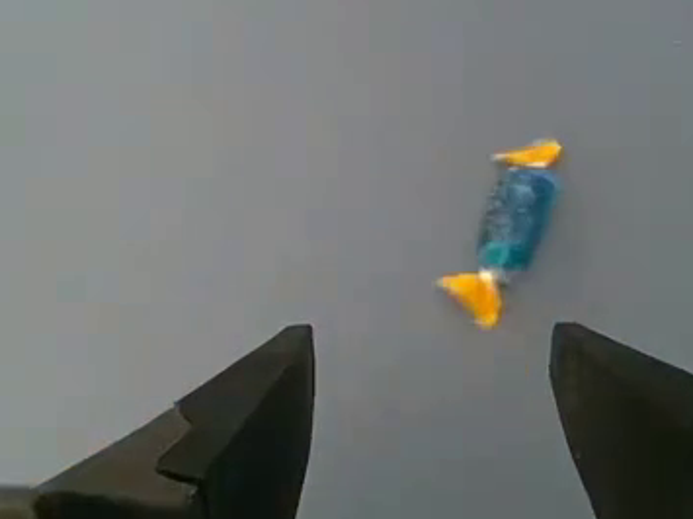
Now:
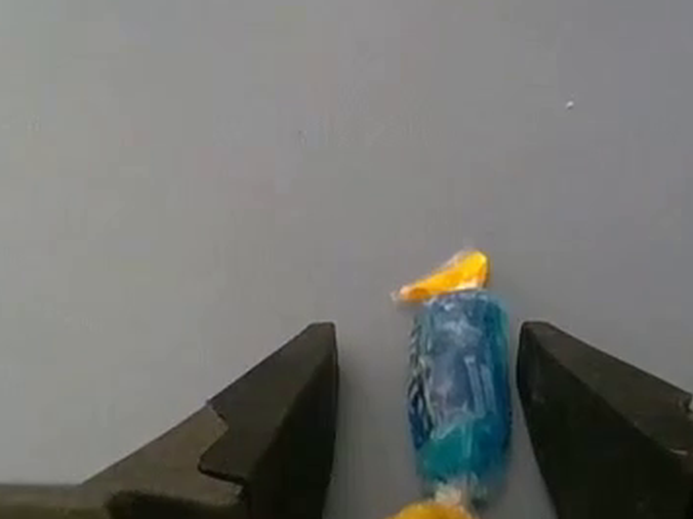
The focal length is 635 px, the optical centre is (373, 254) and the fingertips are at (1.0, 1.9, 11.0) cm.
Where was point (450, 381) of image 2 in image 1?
[508, 219]
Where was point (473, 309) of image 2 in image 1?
[537, 182]
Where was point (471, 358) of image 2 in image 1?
[524, 210]
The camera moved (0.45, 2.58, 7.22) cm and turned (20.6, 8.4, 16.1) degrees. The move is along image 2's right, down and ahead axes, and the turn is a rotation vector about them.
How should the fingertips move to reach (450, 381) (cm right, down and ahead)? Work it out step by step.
In image 1: (508, 219)
Lens distortion: small
Without the rotation = (508, 219) rotated by (-20.6, -8.4, -16.1) degrees = (434, 425)
Disparity in y = 425 - 381 = 44 px
Pixels from centre = 425 - 254 = 171 px
Depth = (focal length * move down - pixels from centre * move ahead) / disparity = (635 * 2.58 - 171 * 7.22) / 44 = (1638.3 - 1234.62) / 44 = 403.68 / 44 = 9.2 cm
Right of the camera = (x - centre x) * depth / focal length = (450 - 373) * 9.2 / 635 = 1.1 cm
Down from the camera = (y - centre y) * depth / focal length = (381 - 254) * 9.2 / 635 = 1.8 cm
From the fingertips = (right, down, depth) - fingertips = (1.1, 1.8, 9.2) - (1.0, 1.9, 11.0) = (0.1, -0.1, -1.8) cm
Between the fingers? yes
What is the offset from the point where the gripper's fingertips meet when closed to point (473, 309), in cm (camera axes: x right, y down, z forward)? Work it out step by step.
In image 1: (537, 182)
Lens distortion: small
Without the rotation = (537, 182) rotated by (-20.6, -8.4, -16.1) degrees = (449, 380)
Disparity in y = 380 - 309 = 71 px
Pixels from centre = 380 - 254 = 126 px
Depth = (focal length * move down - pixels from centre * move ahead) / disparity = (635 * 2.58 - 126 * 7.22) / 71 = (1638.3 - 909.72) / 71 = 728.58 / 71 = 10.3 cm
Right of the camera = (x - centre x) * depth / focal length = (473 - 373) * 10.3 / 635 = 1.6 cm
Down from the camera = (y - centre y) * depth / focal length = (309 - 254) * 10.3 / 635 = 0.9 cm
From the fingertips = (right, down, depth) - fingertips = (1.6, 0.9, 10.3) - (1.0, 1.9, 11.0) = (0.6, -1.0, -0.7) cm
Between the fingers? maybe
